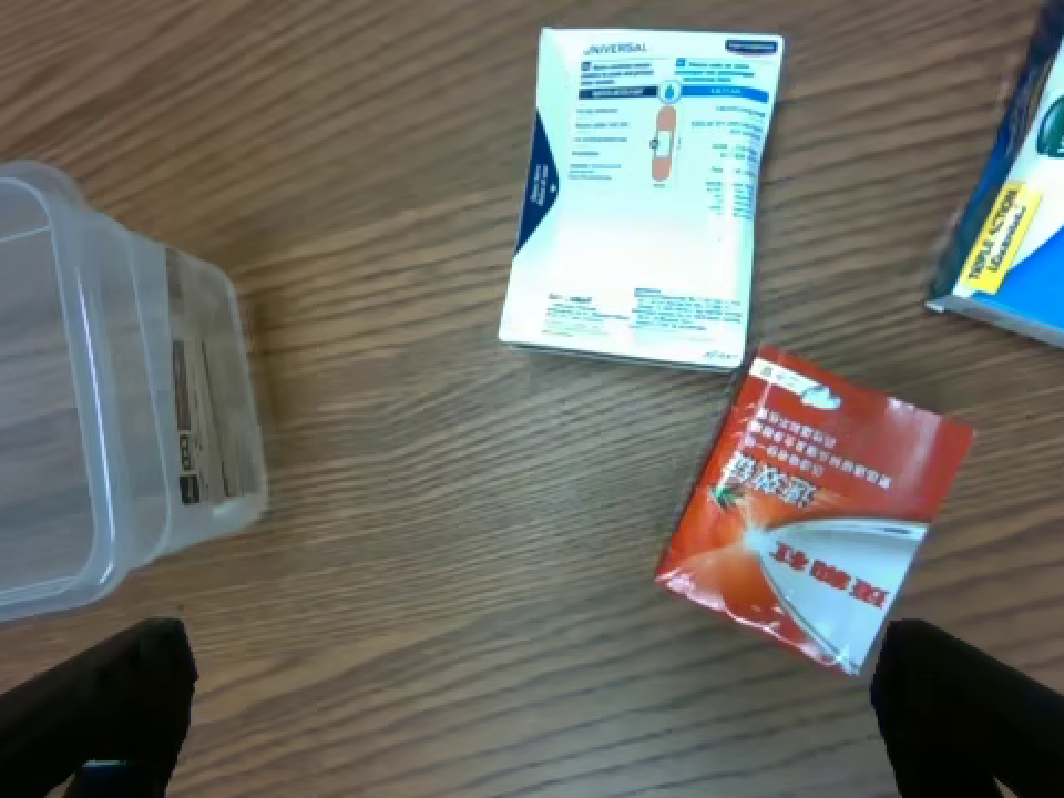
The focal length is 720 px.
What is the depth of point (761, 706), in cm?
26.0
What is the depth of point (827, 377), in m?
0.230
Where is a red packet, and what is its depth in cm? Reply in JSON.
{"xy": [832, 464], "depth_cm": 22.8}
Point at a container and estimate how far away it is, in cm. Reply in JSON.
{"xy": [45, 455], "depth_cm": 32.6}
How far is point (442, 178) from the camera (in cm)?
29.1
